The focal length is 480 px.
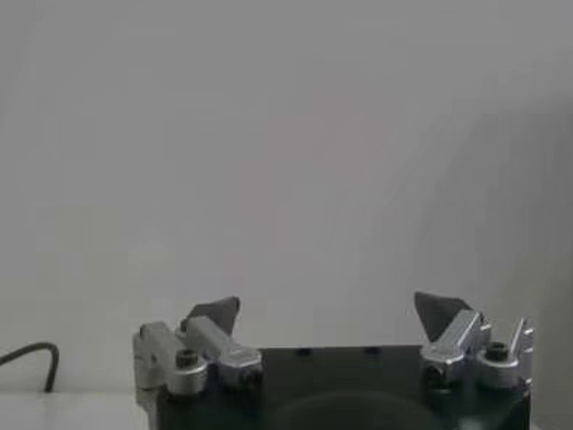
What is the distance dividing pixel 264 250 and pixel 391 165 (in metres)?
0.180

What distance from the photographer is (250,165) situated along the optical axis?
54.7cm

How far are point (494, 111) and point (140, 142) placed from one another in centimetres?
42.3

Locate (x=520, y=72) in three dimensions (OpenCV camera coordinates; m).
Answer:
(0.293, -0.178, 0.572)

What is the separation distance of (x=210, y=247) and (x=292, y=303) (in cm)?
11.4

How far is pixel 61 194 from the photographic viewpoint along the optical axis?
53.3cm

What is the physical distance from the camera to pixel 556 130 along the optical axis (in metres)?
0.577

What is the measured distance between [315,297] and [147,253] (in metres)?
0.195

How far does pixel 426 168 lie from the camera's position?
1.849 ft

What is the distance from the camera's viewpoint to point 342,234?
55.6 centimetres

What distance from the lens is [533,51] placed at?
57.3 cm

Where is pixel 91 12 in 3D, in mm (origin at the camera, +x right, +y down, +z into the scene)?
(-216, -225, 534)

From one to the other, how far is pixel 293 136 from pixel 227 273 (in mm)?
174

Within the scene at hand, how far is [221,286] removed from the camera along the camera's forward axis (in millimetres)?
545

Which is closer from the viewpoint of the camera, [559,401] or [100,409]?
[100,409]

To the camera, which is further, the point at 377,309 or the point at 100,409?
the point at 377,309

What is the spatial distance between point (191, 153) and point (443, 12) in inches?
13.73

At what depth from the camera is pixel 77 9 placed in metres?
0.533

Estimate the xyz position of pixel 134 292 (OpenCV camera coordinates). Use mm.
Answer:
(-167, 85, 538)

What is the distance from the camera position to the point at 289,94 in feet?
1.803
